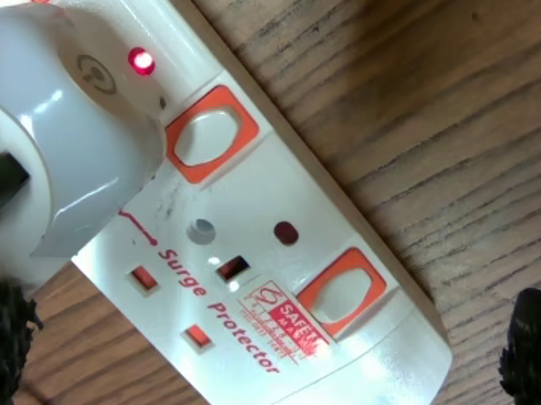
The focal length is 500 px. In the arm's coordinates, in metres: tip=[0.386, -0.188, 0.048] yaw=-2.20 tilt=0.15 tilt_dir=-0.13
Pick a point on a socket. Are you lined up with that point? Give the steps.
Socket: at (249, 226)
Where the gripper would land: (281, 234)
Offset right in the picture: about -0.008 m
Offset up in the picture: about 0.003 m
Picture right, in the arm's axes = (cos(yaw), sin(yaw)) = (cos(-2.20), sin(-2.20)) = (-0.589, -0.808)
Picture up, in the arm's axes = (-sin(yaw), cos(yaw)) = (0.808, -0.589)
Move = offset right * picture right + offset up * picture up = -0.008 * (-0.589, -0.808) + 0.003 * (0.808, -0.589) = (0.007, 0.005) m
Target = tip + move = (0.386, -0.188) + (0.007, 0.005) = (0.393, -0.183) m
Distance to move = sqrt(0.007^2 + 0.005^2) = 0.009 m
Lined up (within 0.02 m)? 0.009 < 0.02, so yes
